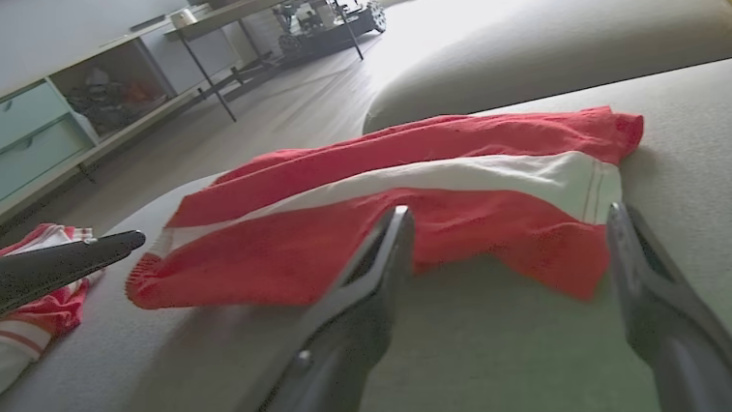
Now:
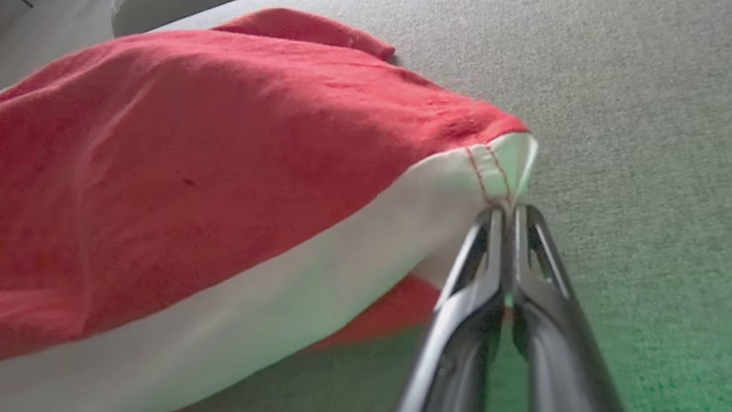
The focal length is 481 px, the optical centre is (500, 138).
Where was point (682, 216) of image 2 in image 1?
out of view
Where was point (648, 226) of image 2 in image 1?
out of view
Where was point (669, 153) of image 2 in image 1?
out of view
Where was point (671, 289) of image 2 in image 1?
out of view
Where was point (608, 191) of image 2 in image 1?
out of view
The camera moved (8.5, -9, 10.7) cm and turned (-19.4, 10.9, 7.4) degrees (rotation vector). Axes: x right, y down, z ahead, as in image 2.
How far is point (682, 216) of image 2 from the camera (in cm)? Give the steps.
Same point in image 1: out of view, so can't triangulate
Estimated depth ≈ 13.6 cm
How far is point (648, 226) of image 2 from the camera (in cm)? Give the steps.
Same point in image 1: out of view, so can't triangulate
Estimated depth ≈ 13.7 cm
